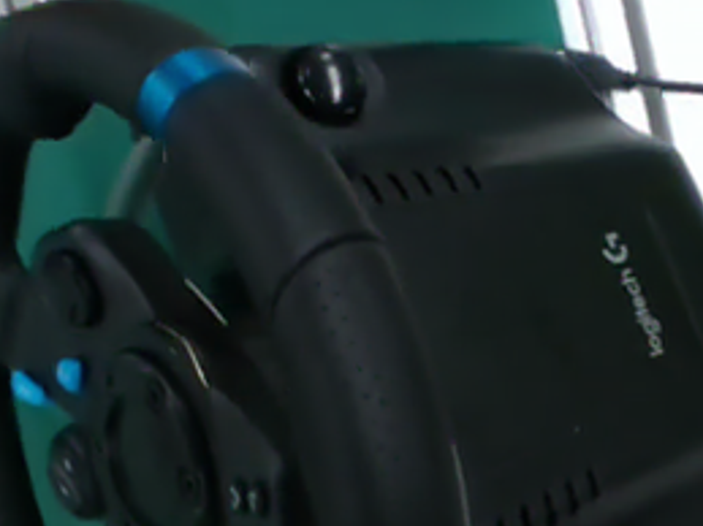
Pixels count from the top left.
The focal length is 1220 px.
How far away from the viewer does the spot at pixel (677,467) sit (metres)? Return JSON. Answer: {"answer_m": 0.413}
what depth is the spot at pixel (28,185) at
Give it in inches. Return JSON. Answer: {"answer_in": 22.0}
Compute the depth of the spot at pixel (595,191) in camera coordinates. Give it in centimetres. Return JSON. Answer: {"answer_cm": 43.9}
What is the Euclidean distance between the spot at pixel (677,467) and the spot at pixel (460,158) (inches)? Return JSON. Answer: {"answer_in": 5.1}
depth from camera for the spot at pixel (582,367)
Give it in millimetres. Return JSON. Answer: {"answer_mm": 404}
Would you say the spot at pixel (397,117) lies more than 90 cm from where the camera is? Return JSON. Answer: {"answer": false}
